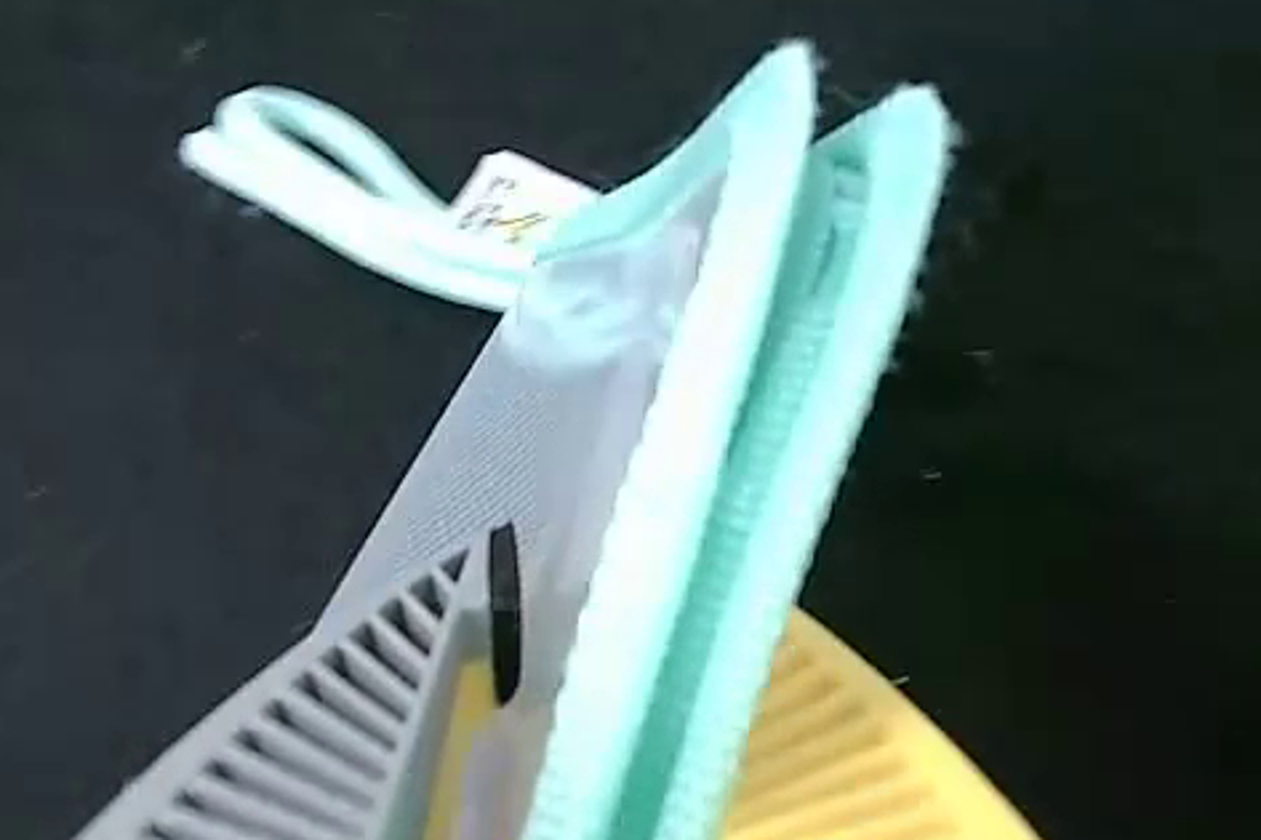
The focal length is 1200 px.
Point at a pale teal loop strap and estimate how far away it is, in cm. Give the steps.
Location: (393, 230)
Edge pixels: (332, 246), (388, 146)
Apparent size = sqrt((388 - 332)^2 + (246 - 146)^2) = 115 px
True size: about 2.8 cm
Depth = focal length * true size / apparent size = 1200 * 2.8 / 115 = 29.2 cm
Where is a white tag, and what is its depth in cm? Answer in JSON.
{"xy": [510, 201], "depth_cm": 27.5}
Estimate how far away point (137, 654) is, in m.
0.249
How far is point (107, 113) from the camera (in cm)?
31.5
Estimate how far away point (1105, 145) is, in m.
0.255
